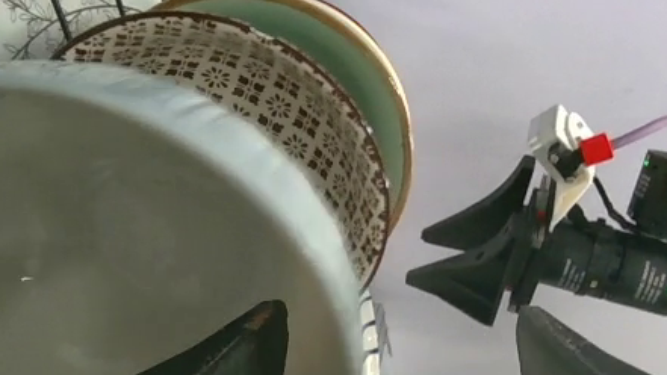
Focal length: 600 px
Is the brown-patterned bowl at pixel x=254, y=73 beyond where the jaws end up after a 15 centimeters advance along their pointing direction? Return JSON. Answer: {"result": false}
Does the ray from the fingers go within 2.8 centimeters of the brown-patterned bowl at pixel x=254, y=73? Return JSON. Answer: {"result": false}
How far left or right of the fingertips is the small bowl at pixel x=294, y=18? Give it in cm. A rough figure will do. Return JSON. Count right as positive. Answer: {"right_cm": -4}
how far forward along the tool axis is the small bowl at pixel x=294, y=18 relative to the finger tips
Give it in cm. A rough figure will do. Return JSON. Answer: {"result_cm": 11}
